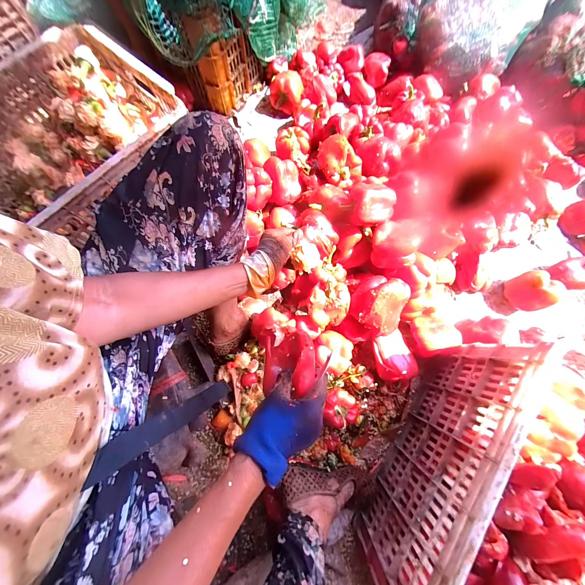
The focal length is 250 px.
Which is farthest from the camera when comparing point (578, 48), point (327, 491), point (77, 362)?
point (578, 48)

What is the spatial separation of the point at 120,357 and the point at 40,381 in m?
0.136

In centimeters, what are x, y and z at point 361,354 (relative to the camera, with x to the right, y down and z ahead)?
(18.0, 16.2, 64.8)

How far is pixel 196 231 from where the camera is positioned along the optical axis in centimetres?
35.1

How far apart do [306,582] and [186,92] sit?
1.149m

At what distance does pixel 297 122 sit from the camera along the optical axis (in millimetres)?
767

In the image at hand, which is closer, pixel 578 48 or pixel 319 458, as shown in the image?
pixel 319 458

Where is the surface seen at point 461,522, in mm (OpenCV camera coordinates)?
(233, 317, 341)

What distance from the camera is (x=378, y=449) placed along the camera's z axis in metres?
0.593

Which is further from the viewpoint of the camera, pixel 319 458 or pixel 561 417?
pixel 319 458

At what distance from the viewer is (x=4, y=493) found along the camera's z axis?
17.6 cm

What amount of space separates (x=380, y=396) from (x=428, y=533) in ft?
0.823

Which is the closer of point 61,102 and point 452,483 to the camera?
point 452,483

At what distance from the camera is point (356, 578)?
54.7 cm

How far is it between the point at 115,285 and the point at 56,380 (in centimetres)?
12.0

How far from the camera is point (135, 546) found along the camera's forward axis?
0.885 feet

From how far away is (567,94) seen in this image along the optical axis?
27.08 inches

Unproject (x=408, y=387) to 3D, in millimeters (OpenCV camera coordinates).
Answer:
(280, 230, 600)

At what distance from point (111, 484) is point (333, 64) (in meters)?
1.163

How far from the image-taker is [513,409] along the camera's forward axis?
37.1 centimetres

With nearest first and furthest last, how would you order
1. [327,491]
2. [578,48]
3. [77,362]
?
[77,362], [327,491], [578,48]

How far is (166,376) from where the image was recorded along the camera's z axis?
42.4 centimetres

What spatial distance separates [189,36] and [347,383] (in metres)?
0.895
